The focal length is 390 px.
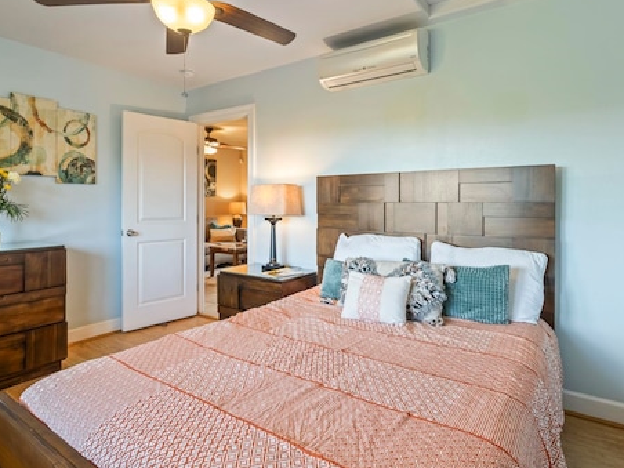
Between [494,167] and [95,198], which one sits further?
[95,198]

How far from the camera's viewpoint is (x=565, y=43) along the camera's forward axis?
2.26 meters

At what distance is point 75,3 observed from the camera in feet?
5.66

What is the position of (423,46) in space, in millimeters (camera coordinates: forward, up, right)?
(2556, 1255, 739)

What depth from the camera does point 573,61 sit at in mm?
2251

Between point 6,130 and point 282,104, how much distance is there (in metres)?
2.21

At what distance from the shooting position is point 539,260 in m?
2.26

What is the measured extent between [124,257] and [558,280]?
3.47m

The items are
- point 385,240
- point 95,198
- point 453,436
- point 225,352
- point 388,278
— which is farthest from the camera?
point 95,198

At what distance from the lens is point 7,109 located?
2977mm

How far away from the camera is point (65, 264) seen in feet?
9.82

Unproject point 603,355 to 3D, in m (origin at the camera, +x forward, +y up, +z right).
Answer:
(2.32, -0.69, 1.67)

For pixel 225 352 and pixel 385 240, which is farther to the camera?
pixel 385 240

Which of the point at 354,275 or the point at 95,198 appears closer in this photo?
the point at 354,275

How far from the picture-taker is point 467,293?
2.14 meters

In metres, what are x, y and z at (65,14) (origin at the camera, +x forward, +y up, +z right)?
(2.49, 1.46, -1.64)

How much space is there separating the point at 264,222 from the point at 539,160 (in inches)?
91.6

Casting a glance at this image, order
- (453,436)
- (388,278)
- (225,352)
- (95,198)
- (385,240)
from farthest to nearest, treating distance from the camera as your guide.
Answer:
1. (95,198)
2. (385,240)
3. (388,278)
4. (225,352)
5. (453,436)

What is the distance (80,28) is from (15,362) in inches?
94.4

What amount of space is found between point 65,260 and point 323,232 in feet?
6.55

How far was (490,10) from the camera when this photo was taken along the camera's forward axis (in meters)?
2.44

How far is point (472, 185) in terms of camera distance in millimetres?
2541

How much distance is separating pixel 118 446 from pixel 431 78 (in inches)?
106
